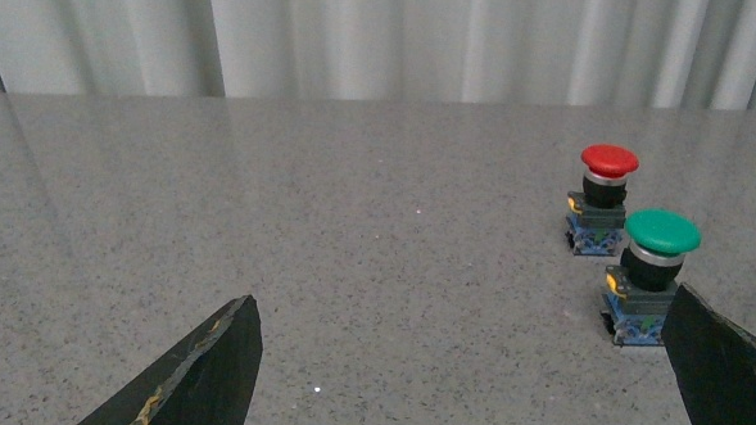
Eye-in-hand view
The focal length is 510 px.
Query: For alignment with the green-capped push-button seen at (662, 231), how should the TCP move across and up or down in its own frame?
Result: 12.6 cm right and 8.3 cm down.
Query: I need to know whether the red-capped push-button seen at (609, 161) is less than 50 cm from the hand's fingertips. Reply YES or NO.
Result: YES.
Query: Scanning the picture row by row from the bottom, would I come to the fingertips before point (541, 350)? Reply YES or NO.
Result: NO.
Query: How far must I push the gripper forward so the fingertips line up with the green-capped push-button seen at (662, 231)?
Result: 14.8 cm.
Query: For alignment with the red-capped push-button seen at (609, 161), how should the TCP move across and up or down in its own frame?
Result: 12.6 cm right and 8.3 cm down.
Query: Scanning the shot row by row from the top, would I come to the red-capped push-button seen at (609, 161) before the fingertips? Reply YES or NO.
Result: YES.
